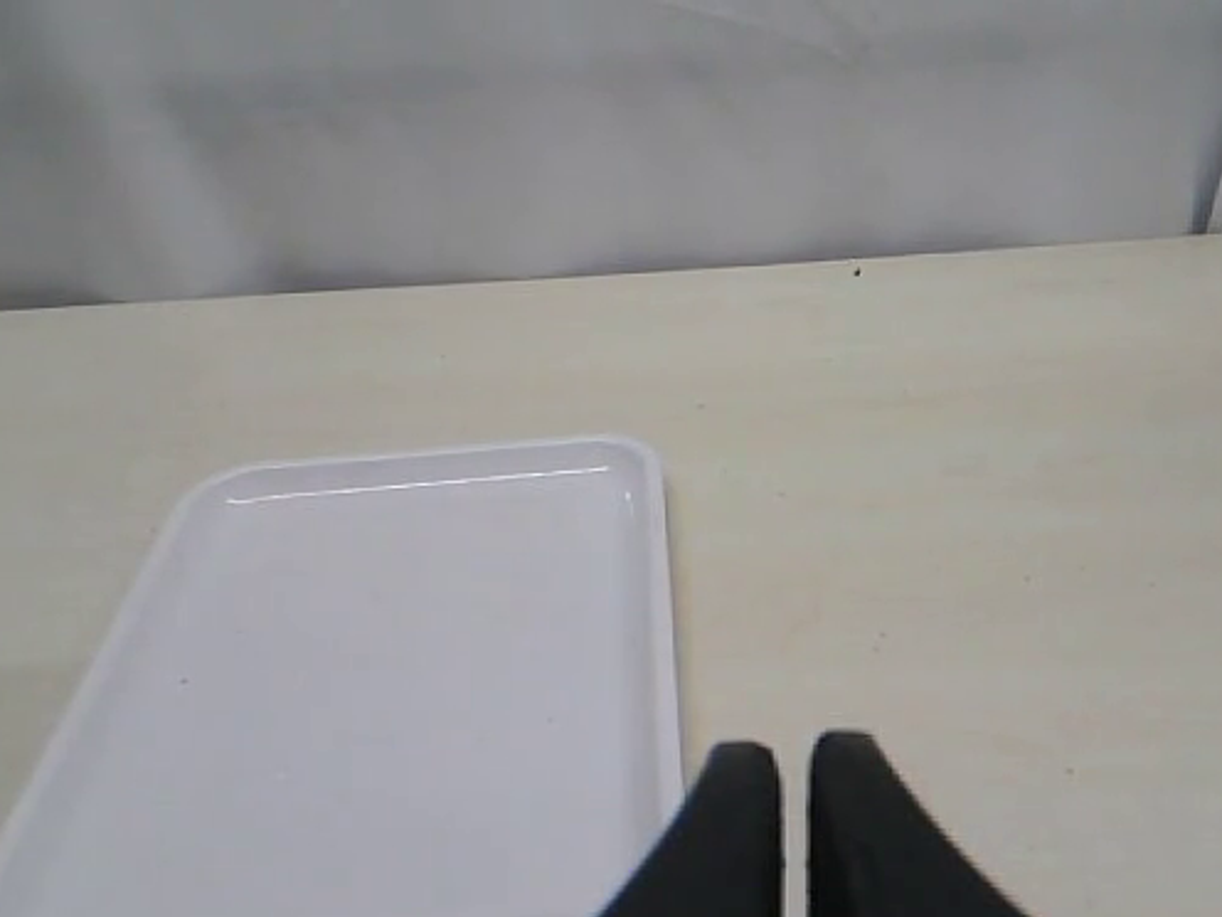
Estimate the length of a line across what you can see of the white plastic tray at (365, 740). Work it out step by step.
Real size ≈ 19.6 cm
Edges: (47, 749), (673, 694)
Size in the image = sqrt((673 - 47)^2 + (749 - 694)^2) = 628 px
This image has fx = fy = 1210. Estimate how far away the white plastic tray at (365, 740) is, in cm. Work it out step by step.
Distance = focal length * real size / size in the image = 1210 * 19.6 / 628 = 37.8 cm
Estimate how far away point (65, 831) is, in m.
0.364
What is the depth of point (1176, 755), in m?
0.369
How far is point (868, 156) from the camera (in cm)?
64.5
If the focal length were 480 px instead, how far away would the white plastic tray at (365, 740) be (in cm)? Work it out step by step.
Distance = focal length * real size / size in the image = 480 * 19.6 / 628 = 15.0 cm
